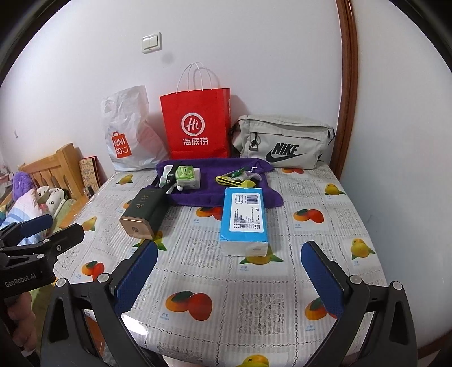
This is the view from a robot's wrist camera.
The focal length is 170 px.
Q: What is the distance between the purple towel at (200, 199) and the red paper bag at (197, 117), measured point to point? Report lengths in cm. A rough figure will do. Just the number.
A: 29
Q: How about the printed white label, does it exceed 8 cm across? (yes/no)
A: no
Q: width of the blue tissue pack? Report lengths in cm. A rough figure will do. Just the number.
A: 9
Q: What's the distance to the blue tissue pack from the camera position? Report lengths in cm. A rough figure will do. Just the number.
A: 31
